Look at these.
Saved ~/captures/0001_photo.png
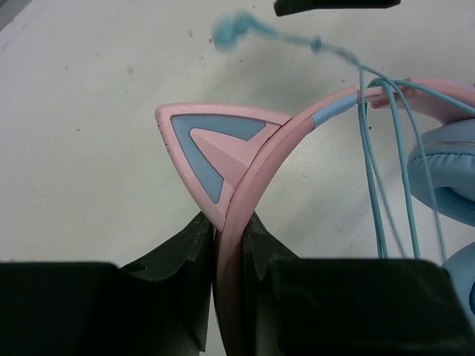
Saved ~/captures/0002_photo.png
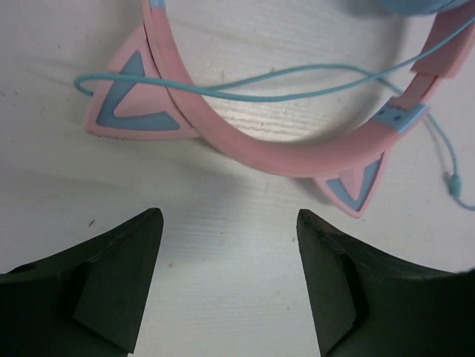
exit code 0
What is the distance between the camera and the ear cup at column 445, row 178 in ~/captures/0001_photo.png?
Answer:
140 millimetres, roughly.
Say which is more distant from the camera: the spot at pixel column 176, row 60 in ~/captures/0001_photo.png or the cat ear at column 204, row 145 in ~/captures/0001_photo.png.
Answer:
Looks like the spot at pixel column 176, row 60 in ~/captures/0001_photo.png.
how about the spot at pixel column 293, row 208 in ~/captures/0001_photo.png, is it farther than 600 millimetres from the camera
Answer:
nope
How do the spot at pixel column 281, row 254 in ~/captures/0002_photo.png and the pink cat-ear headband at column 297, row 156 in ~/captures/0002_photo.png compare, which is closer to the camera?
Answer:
The pink cat-ear headband at column 297, row 156 in ~/captures/0002_photo.png is closest.
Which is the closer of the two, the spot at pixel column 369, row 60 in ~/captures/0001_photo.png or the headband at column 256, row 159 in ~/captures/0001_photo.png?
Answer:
The headband at column 256, row 159 in ~/captures/0001_photo.png, I think.
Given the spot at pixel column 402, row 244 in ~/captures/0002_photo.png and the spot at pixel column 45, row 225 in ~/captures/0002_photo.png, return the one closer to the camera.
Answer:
The spot at pixel column 45, row 225 in ~/captures/0002_photo.png is the nearer one.
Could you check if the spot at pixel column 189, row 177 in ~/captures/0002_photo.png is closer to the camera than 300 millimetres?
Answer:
yep
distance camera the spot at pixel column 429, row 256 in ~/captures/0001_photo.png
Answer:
Estimated at 343 millimetres.
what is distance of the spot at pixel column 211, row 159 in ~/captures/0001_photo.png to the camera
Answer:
Somewhere near 109 millimetres.
